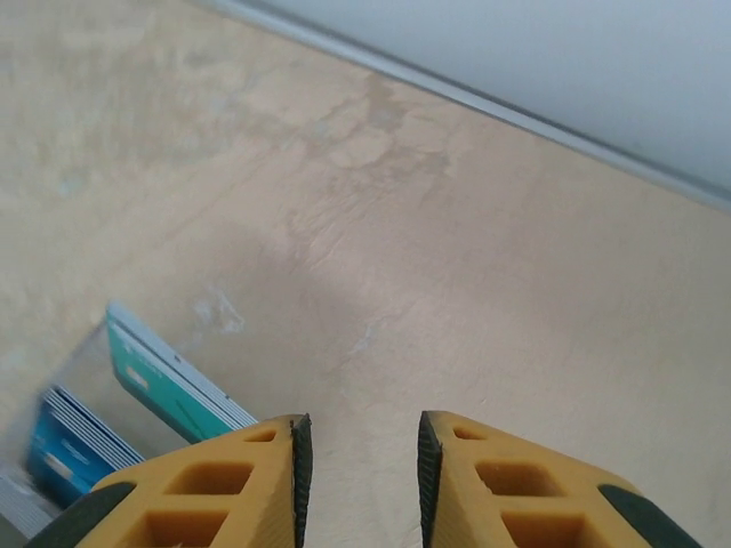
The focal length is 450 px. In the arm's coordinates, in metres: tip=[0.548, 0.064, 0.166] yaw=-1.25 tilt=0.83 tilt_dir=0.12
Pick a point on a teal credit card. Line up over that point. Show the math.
Teal credit card: pixel (151, 370)
Spot straight below the gripper: (305, 432)
Error right in the image: about -0.064 m
Error up in the image: about 0.021 m
Image right, in the arm's axes = (cos(yaw), sin(yaw)) = (cos(-1.25), sin(-1.25)) = (0.315, -0.949)
Image up, in the arm's axes = (-sin(yaw), cos(yaw)) = (0.949, 0.315)
Move = error right * image right + error up * image up = -0.064 * (0.315, -0.949) + 0.021 * (0.949, 0.315) = (0.000, 0.067) m
New position = tip + move = (0.548, 0.064) + (0.000, 0.067) = (0.548, 0.131) m
Distance to move = sqrt(0.000^2 + 0.067^2) = 0.067 m
Already lined up (within 0.02 m)? 0.067 >= 0.02, so no
